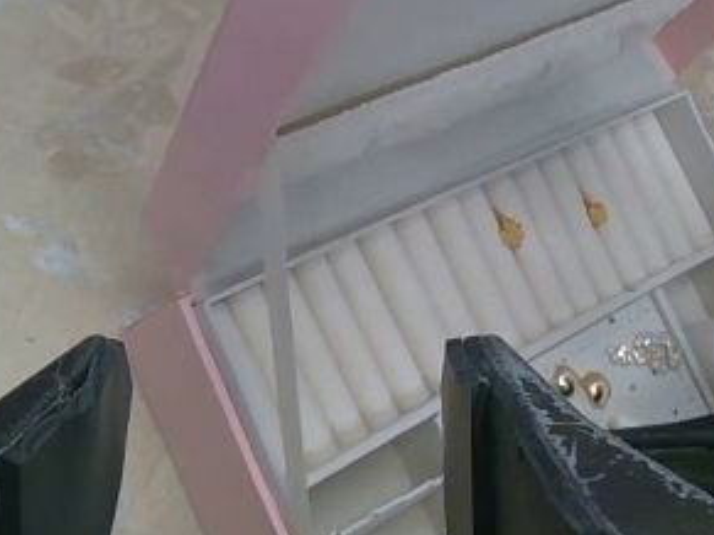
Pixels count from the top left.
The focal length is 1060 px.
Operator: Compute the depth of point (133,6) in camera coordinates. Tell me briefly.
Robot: 41.4 centimeters from the camera.
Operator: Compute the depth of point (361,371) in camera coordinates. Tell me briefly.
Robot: 34.9 centimeters from the camera.
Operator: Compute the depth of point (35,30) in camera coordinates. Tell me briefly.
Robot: 39.5 centimeters from the camera.
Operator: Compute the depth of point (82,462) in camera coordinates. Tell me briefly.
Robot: 11.9 centimeters from the camera.
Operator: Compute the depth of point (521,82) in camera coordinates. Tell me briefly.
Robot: 35.7 centimeters from the camera.
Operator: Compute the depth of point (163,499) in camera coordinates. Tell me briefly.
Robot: 38.2 centimeters from the camera.
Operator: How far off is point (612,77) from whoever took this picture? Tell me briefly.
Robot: That's 40.3 centimeters.
